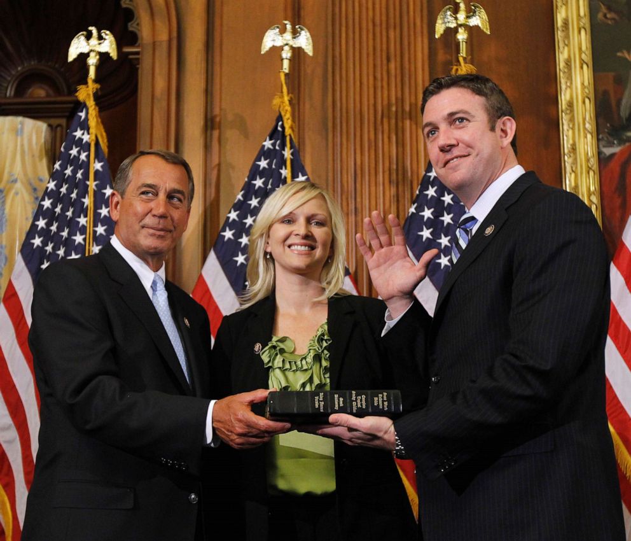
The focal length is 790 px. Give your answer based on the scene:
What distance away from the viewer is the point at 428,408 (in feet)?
6.88

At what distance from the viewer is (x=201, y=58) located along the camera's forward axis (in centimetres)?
525

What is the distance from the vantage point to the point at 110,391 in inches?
94.7

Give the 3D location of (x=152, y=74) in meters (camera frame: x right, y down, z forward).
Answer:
(-1.08, -1.29, 5.25)

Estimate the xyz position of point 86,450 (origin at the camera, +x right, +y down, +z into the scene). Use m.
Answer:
(-0.71, 0.56, 2.48)

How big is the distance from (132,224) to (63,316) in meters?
0.54

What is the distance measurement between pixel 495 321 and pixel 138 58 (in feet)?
13.4

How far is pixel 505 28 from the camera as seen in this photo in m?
5.17

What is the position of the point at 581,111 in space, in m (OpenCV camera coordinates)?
(1.65, -0.99, 4.93)

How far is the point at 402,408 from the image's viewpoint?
2447 millimetres

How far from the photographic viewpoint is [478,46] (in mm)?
5164

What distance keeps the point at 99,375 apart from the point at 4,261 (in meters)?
3.49

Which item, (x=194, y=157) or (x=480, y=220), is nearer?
(x=480, y=220)

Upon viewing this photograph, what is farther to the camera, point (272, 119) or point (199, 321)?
point (272, 119)

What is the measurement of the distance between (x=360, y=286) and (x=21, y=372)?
203 cm

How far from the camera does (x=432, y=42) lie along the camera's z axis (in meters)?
5.14

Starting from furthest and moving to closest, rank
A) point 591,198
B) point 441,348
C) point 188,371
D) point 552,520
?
point 591,198
point 188,371
point 441,348
point 552,520

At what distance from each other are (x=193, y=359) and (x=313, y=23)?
10.2 ft

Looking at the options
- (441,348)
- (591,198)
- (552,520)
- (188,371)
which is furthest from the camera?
(591,198)

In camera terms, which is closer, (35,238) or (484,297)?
(484,297)

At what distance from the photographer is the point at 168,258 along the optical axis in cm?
500

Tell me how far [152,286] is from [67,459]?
0.71 meters

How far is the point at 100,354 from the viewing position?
2465 millimetres
